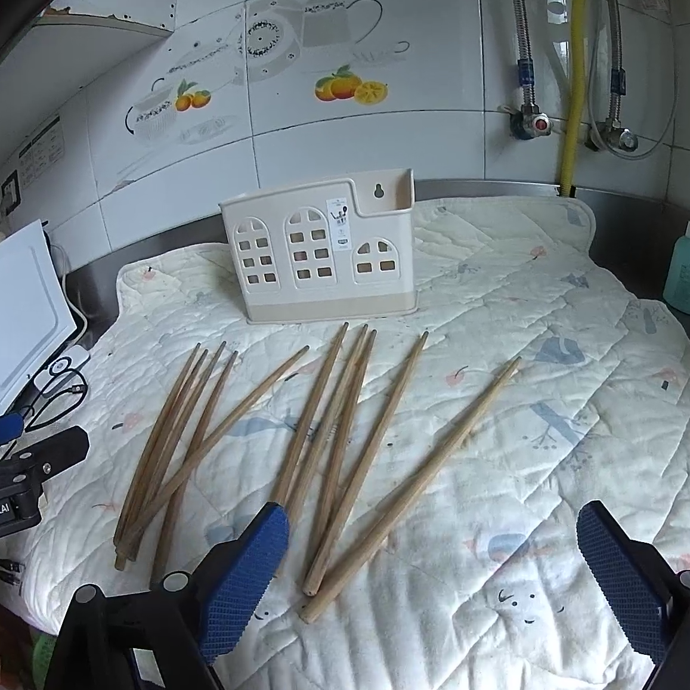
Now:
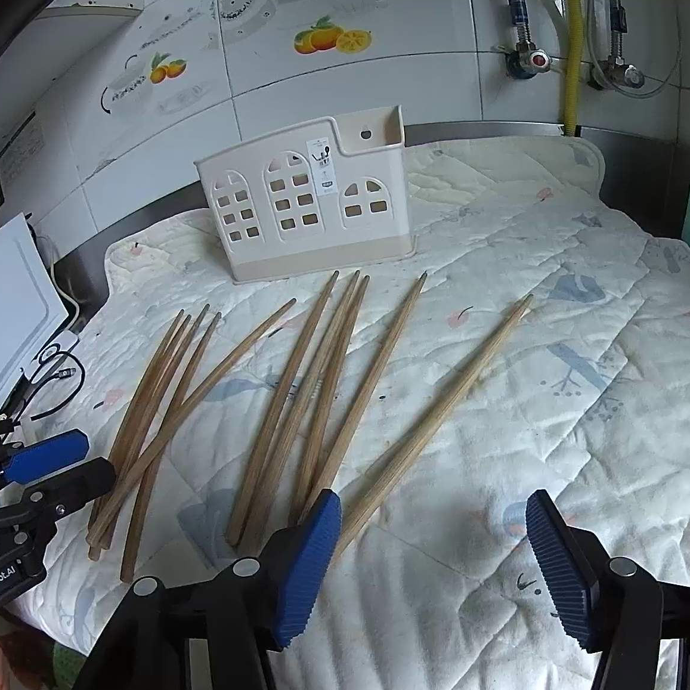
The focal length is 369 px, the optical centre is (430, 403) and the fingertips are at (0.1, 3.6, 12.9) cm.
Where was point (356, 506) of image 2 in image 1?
[370, 534]
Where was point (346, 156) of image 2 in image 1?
[362, 217]
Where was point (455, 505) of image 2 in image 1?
[451, 535]
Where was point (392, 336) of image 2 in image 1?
[398, 390]
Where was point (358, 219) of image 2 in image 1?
[368, 275]
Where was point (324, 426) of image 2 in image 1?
[340, 466]
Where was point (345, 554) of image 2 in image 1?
[360, 572]
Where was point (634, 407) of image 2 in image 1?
[601, 459]
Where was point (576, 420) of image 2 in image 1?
[551, 469]
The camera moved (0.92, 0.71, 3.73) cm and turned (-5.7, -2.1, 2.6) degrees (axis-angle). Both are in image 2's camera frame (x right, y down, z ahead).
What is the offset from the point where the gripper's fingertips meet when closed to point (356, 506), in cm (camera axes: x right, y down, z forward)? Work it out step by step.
In image 1: (370, 534)
Lens distortion: small
Without the rotation = (370, 534) rotated by (5.7, 2.1, -2.6) degrees = (390, 496)
Disparity in x = 390 − 356 = 34 px
Pixels from centre = 390 − 430 = -40 px
Depth = (focal length × move right − pixels from centre × move ahead) ÷ disparity = (369 × 0.92 − (-40) × 3.73) ÷ 34 = (339.48 − (-149.2)) ÷ 34 = 488.68 ÷ 34 = 14.4 cm
Right of the camera ≈ -3.0 cm
Down from the camera ≈ 4.2 cm
From the fingertips = (right, down, depth) − fingertips = (-3.0, 4.2, 14.4) − (0.1, 3.6, 12.9) = (-3.1, 0.6, 1.5) cm
Between the fingers? maybe
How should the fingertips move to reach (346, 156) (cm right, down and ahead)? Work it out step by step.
In image 1: (362, 217)
Lens distortion: too large to triangulate
Depth by eye ≈ 24.2 cm
Right of the camera ≈ -6.7 cm
Down from the camera ≈ -19.8 cm
From the fingertips = (right, down, depth) − fingertips = (-6.7, -19.8, 24.2) − (0.1, 3.6, 12.9) = (-6.8, -23.4, 11.3) cm
Between the fingers? no
